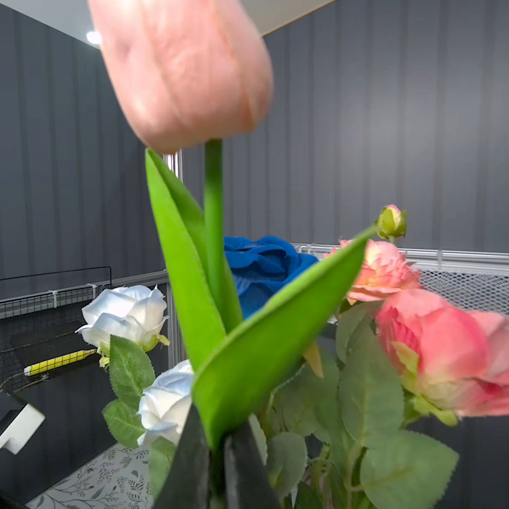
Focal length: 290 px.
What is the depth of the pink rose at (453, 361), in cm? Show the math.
Physical size ~ 5.1 cm
Endpoints: (438, 408), (469, 312)
Size in pixels = sqrt((469 - 438)**2 + (408 - 312)**2) = 101 px
Depth = focal length * physical size / size in pixels = 290 * 5.1 / 101 = 14.6 cm
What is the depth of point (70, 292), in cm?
66.7
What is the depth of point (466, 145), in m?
0.474
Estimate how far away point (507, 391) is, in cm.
15.3
